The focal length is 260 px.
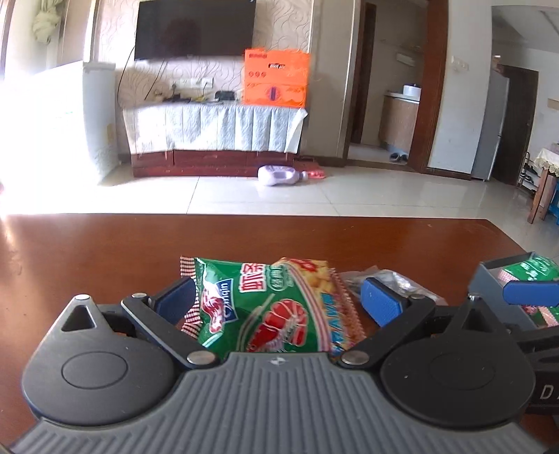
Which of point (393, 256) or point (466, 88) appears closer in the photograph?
point (393, 256)

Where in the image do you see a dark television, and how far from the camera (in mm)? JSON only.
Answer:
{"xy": [194, 29], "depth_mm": 1514}

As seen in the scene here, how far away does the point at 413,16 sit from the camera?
255.4 cm

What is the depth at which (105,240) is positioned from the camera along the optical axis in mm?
284

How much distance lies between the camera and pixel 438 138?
228.6 centimetres

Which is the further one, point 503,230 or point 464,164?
point 464,164

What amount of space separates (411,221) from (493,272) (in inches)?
7.30

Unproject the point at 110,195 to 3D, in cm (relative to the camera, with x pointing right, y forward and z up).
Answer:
(-105.8, 139.4, 15.2)

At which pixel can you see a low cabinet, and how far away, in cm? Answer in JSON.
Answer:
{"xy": [217, 132], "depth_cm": 162.1}

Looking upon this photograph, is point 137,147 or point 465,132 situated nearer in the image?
point 137,147

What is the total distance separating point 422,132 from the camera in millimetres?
2345

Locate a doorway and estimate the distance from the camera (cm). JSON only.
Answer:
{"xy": [384, 104], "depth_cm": 319.7}

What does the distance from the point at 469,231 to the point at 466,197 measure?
2184 millimetres

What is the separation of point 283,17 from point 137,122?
1.366 metres

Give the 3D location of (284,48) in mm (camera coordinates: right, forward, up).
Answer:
(42, 1752, 1353)

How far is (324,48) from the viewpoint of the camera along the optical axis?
1.744 meters

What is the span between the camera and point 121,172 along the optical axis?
1.758 meters

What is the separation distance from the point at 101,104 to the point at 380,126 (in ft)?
11.073

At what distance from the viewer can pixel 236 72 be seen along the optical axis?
5.925 feet

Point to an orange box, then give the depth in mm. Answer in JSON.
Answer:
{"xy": [276, 78], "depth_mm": 1479}

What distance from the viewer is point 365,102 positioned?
10.452 ft
